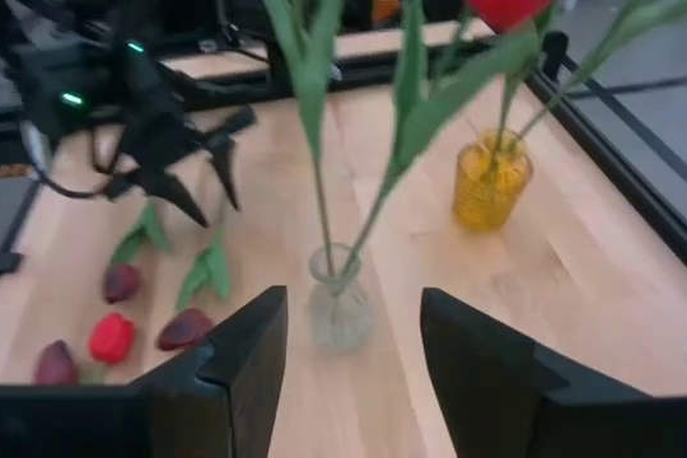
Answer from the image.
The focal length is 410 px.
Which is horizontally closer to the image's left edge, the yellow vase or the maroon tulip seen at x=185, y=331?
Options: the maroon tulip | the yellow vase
the maroon tulip
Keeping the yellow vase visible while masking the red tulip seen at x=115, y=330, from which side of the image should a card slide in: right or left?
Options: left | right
left
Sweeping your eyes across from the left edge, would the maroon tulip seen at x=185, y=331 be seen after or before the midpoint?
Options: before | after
before
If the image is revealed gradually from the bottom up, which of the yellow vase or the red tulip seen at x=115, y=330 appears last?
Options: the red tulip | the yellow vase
the yellow vase
